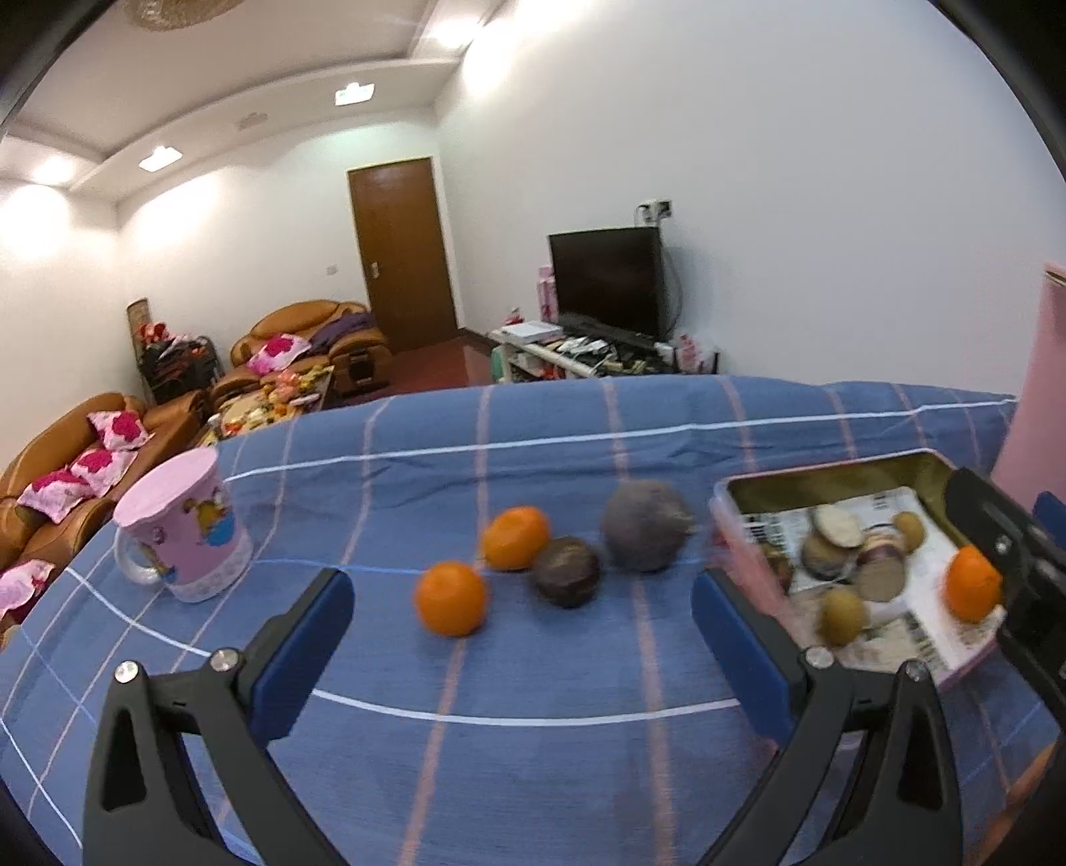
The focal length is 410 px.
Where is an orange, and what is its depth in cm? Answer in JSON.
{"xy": [450, 593], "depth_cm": 18.4}
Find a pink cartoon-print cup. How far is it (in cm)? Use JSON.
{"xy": [179, 515], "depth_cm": 19.4}
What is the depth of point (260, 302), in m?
3.232
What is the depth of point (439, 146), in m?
3.347
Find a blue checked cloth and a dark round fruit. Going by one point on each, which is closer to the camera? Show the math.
Blue checked cloth: pixel (590, 735), depth ≈ 13.4 cm
Dark round fruit: pixel (567, 566), depth ≈ 19.6 cm
Depths: 13.4 < 19.6
Closer: blue checked cloth
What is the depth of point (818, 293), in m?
0.881
